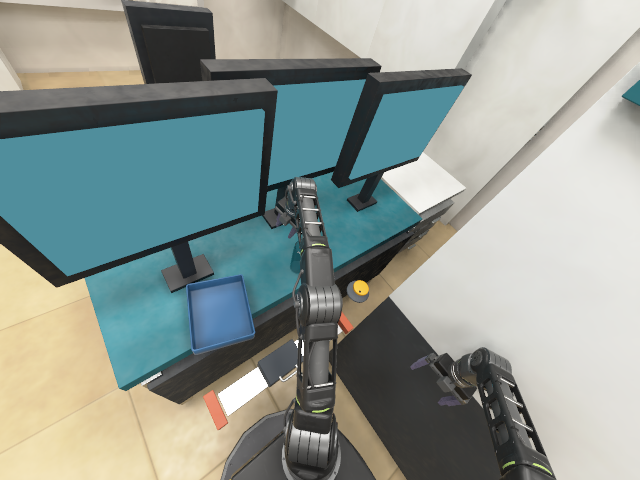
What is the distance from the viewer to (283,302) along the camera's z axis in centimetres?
111.7

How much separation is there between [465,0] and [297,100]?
77.48 inches

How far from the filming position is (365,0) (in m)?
2.372

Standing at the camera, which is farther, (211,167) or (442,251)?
(442,251)

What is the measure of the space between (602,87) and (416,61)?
49.69 inches

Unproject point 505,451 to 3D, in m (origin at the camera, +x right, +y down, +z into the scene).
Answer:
(0.322, 0.367, 0.448)

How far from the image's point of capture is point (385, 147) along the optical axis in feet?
3.605

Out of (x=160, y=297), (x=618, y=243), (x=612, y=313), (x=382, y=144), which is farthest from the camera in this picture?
(x=382, y=144)

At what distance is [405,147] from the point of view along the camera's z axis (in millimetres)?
1212

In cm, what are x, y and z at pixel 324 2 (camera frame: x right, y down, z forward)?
(4.7, -250.5, 272.2)

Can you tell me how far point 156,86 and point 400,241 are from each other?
1310mm

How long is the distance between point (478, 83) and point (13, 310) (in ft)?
11.488

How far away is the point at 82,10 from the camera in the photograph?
255.3 centimetres

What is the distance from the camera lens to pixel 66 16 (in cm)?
252.2

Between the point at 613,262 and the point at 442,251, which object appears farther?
the point at 442,251

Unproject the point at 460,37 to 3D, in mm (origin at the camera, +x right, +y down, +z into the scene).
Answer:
(1043, -1503, 1915)

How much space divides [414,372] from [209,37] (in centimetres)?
225.9

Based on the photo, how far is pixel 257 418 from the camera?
56.09 inches

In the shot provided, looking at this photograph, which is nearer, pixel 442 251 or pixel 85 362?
pixel 442 251

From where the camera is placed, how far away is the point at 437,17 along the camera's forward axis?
1.982 m

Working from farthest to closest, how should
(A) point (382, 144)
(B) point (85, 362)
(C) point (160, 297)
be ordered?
(B) point (85, 362) → (A) point (382, 144) → (C) point (160, 297)

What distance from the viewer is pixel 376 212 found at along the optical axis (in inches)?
58.36

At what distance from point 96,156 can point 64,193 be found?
3.93 inches
